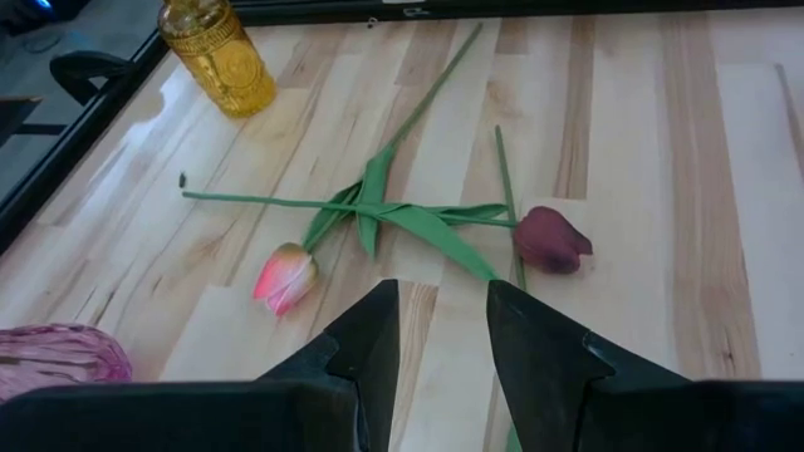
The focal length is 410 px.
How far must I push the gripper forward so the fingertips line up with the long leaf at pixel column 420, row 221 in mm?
Roughly 170 mm ahead of the tips.

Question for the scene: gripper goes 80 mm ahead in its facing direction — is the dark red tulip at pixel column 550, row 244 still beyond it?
Yes

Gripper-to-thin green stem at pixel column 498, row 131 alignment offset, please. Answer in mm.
The offset is 63 mm right and 18 mm up.

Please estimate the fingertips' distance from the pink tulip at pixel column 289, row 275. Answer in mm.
178 mm away.

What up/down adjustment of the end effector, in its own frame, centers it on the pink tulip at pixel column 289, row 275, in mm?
The up/down move of the end effector in its own frame that lines it up with the pink tulip at pixel column 289, row 275 is 63 mm down.

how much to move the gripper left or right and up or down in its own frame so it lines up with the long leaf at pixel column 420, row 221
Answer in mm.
The alignment correction needed for the long leaf at pixel column 420, row 221 in the gripper's frame is 1 mm left and 35 mm down.

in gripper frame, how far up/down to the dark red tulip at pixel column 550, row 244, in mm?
For the arm to point straight at the dark red tulip at pixel column 550, row 244, its up/down shift in gripper coordinates is 35 mm down.

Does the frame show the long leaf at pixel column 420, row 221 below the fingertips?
No.

